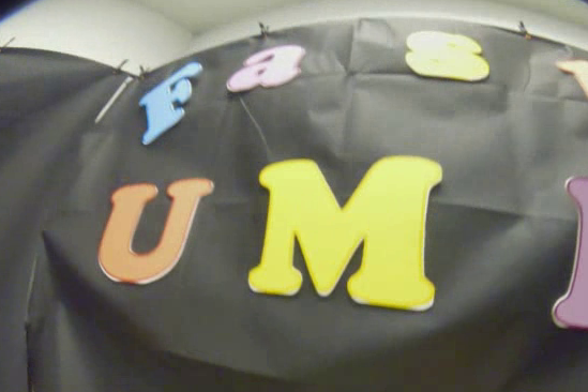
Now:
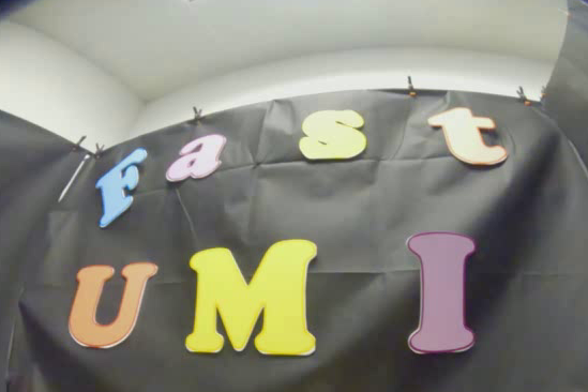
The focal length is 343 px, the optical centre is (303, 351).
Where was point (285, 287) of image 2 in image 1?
[396, 216]
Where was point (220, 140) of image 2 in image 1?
[297, 51]
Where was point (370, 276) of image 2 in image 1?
[511, 218]
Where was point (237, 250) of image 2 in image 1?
[326, 163]
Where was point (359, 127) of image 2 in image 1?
[477, 53]
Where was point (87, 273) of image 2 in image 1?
[124, 194]
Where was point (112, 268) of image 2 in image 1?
[156, 186]
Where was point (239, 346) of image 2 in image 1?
[324, 289]
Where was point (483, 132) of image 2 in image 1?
out of view
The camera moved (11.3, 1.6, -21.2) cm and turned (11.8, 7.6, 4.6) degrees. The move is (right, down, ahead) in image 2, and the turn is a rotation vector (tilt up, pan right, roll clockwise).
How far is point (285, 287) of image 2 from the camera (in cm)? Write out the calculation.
Same point in image 1: (396, 216)
Lens distortion: too large to triangulate
Estimated depth ≈ 82.1 cm
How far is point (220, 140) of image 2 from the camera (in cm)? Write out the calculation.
Same point in image 1: (297, 51)
Lens distortion: too large to triangulate
Estimated depth ≈ 95.3 cm
